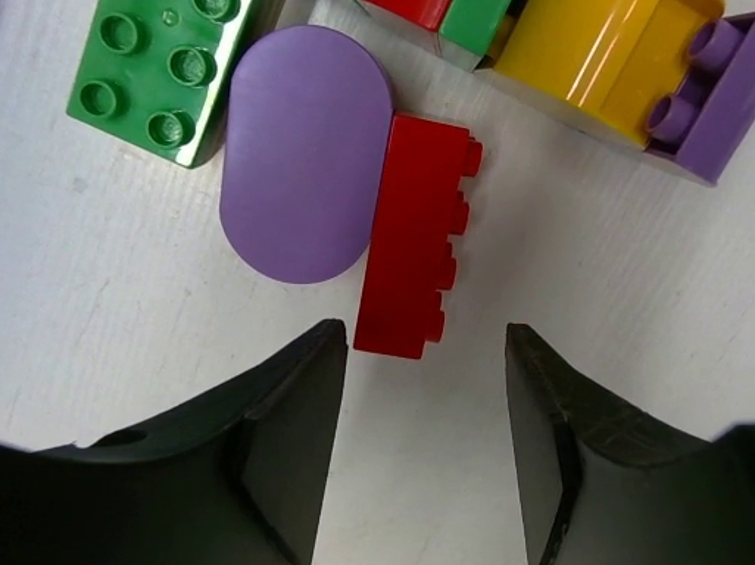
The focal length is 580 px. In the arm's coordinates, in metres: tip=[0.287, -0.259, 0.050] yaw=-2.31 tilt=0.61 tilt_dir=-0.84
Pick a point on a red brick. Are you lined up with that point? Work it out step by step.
Red brick: pixel (414, 240)
Spot straight below the gripper: (422, 325)
Gap right in the image ≈ -0.002 m
Gap up in the image ≈ 0.023 m
Image right, in the arm's axes = (cos(yaw), sin(yaw)) = (cos(-2.31), sin(-2.31)) = (-0.674, -0.739)
Image up, in the arm's axes = (-sin(yaw), cos(yaw)) = (0.739, -0.674)
Move = gap right × image right + gap up × image up = -0.002 × (-0.674, -0.739) + 0.023 × (0.739, -0.674) = (0.018, -0.014) m
New position = tip + move = (0.287, -0.259) + (0.018, -0.014) = (0.305, -0.273) m
Distance to move = √(0.018² + (-0.014)²) = 0.023 m
Lined up (within 0.02 m)? 0.023 ≥ 0.02, so no
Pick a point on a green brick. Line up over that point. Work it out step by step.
Green brick: pixel (168, 36)
Spot straight below the gripper: (422, 325)
Gap right in the image ≈ -0.058 m
Gap up in the image ≈ 0.073 m
Image right, in the arm's axes = (cos(yaw), sin(yaw)) = (cos(-2.31), sin(-2.31)) = (-0.674, -0.739)
Image up, in the arm's axes = (-sin(yaw), cos(yaw)) = (0.739, -0.674)
Move = gap right × image right + gap up × image up = -0.058 × (-0.674, -0.739) + 0.073 × (0.739, -0.674) = (0.093, -0.006) m
New position = tip + move = (0.287, -0.259) + (0.093, -0.006) = (0.380, -0.265) m
Distance to move = √(0.093² + (-0.006)²) = 0.093 m
Lined up before moving (within 0.02 m)? 0.093 ≥ 0.02, so no
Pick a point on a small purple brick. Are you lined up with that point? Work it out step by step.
Small purple brick: pixel (727, 75)
Spot straight below the gripper: (422, 325)
Gap right in the image ≈ 0.059 m
Gap up in the image ≈ 0.062 m
Image right, in the arm's axes = (cos(yaw), sin(yaw)) = (cos(-2.31), sin(-2.31)) = (-0.674, -0.739)
Image up, in the arm's axes = (-sin(yaw), cos(yaw)) = (0.739, -0.674)
Move = gap right × image right + gap up × image up = 0.059 × (-0.674, -0.739) + 0.062 × (0.739, -0.674) = (0.006, -0.085) m
New position = tip + move = (0.287, -0.259) + (0.006, -0.085) = (0.293, -0.344) m
Distance to move = √(0.006² + (-0.085)²) = 0.085 m
Lined up (within 0.02 m)? 0.085 ≥ 0.02, so no
